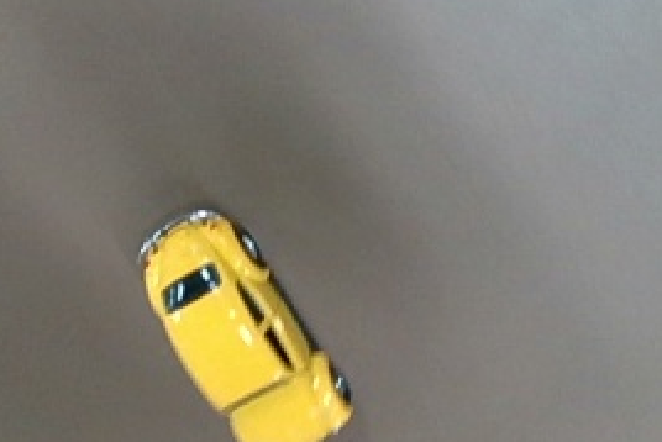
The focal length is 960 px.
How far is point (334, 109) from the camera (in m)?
0.371
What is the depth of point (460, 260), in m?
0.377
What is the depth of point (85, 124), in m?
0.390
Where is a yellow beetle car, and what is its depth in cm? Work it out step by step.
Location: (233, 327)
Edges: (186, 370), (287, 303)
Apparent size = sqrt((287 - 186)^2 + (370 - 303)^2) = 121 px
Physical size ≈ 4.8 cm
Distance = focal length * physical size / apparent size = 960 * 4.8 / 121 = 38.1 cm
